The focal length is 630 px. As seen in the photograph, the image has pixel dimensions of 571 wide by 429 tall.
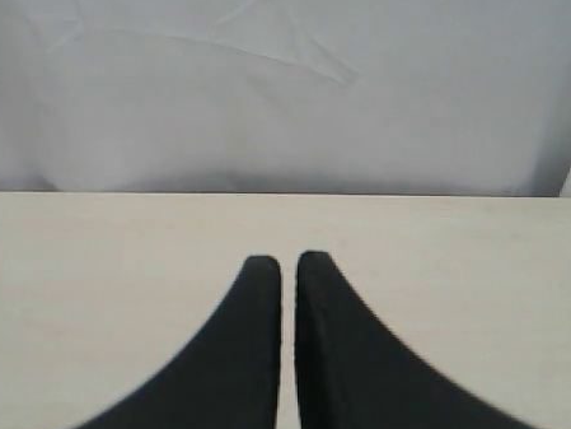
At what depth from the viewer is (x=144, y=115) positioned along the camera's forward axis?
59.7 centimetres

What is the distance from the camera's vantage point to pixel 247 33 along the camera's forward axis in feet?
1.804

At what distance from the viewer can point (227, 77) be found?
579 millimetres

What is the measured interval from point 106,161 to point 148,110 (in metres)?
0.075

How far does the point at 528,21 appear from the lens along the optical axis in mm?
548

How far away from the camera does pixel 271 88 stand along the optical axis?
59.0 centimetres

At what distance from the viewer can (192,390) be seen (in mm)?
72

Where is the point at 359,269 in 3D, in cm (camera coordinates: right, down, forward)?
(6.6, 4.8, 57.1)

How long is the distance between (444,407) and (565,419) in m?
0.456

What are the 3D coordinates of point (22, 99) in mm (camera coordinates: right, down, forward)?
(-246, -107, 575)

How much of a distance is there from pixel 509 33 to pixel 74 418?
0.472 m

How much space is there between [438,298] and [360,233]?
3.85 inches

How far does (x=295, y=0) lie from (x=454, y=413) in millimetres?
506

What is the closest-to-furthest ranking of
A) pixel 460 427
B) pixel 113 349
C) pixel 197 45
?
1. pixel 460 427
2. pixel 113 349
3. pixel 197 45

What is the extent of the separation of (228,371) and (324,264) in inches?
1.56

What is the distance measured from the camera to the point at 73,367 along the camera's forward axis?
0.486 metres

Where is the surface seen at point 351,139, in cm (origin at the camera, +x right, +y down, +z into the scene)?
(6.7, -7.6, 63.1)

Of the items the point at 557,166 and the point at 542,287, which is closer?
the point at 542,287

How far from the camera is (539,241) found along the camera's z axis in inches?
23.81

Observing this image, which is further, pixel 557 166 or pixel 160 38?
pixel 557 166

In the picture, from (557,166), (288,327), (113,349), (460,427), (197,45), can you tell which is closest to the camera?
(460,427)

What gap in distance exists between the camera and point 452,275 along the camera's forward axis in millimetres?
568
